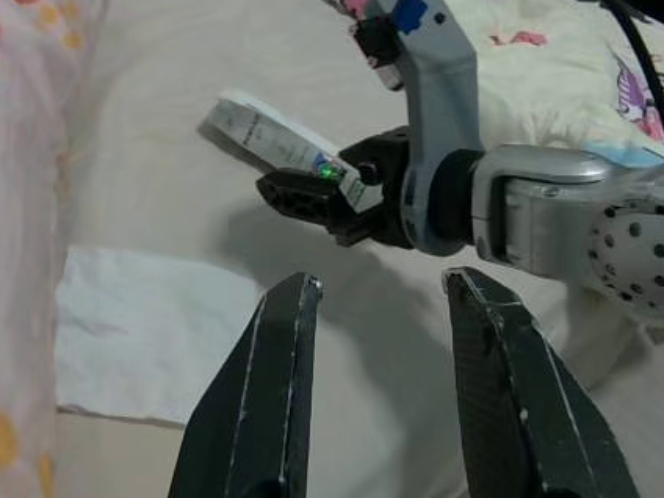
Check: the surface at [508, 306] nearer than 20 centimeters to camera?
Yes
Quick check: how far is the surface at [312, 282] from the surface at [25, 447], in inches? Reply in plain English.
The segment joining the surface at [312, 282] and the surface at [25, 447] has a length of 6.3 inches.
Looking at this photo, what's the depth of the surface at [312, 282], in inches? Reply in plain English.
Relative to the camera, the surface at [312, 282] sits at a depth of 4.1 inches.
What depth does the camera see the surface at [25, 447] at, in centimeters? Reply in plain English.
The surface at [25, 447] appears at a camera distance of 21.5 centimeters.
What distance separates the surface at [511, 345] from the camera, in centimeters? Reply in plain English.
In this image, the depth of the surface at [511, 345] is roughly 8.4 centimeters.
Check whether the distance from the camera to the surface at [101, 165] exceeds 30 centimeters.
Yes
